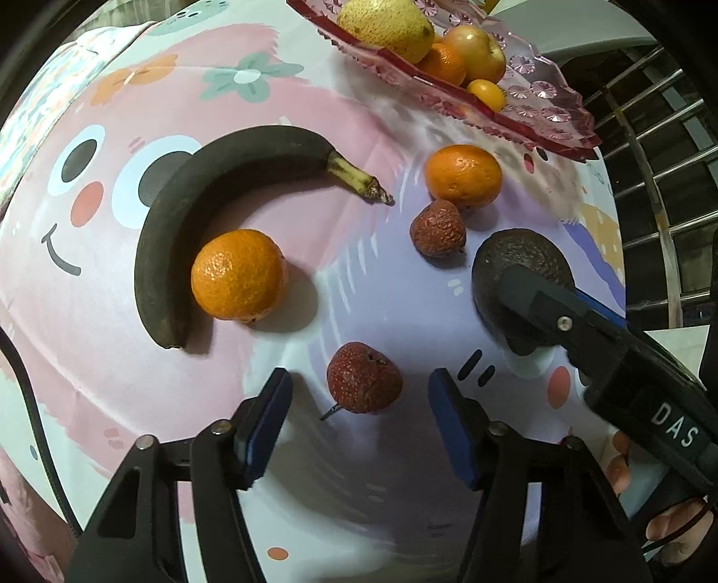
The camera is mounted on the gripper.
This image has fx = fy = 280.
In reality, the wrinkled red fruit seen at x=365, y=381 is 3 cm wide.
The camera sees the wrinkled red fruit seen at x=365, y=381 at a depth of 11 cm.
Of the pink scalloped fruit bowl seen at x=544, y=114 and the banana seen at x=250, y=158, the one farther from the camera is the pink scalloped fruit bowl.
